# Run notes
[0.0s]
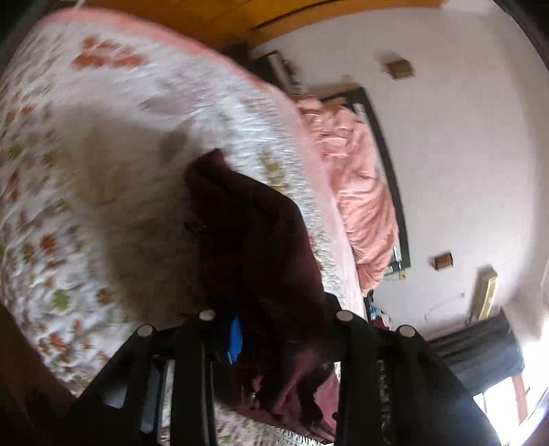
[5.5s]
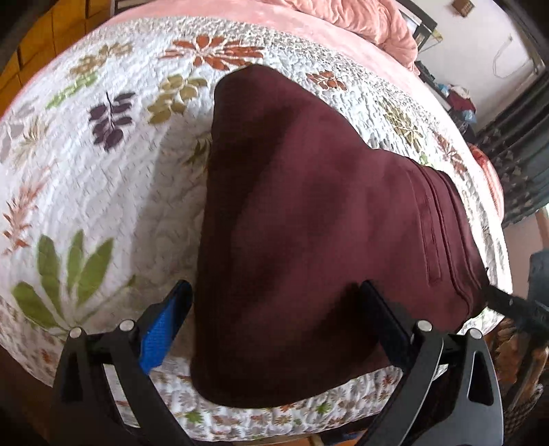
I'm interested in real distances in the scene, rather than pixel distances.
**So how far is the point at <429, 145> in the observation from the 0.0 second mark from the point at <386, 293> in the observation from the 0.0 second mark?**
Approximately 68.5 inches

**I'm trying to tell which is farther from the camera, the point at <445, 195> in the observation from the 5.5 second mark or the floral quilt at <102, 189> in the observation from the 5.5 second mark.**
The point at <445, 195> in the observation from the 5.5 second mark

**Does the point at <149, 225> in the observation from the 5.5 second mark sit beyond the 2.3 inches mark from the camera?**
Yes

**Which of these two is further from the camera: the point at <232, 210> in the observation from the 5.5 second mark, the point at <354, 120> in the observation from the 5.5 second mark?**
The point at <354, 120> in the observation from the 5.5 second mark

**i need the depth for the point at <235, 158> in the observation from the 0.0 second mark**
Approximately 10.7 inches

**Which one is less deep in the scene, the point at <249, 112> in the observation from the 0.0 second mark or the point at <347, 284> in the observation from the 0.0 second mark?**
The point at <249, 112> in the observation from the 0.0 second mark

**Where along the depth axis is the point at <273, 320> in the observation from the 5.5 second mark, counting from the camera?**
Approximately 3.4 inches

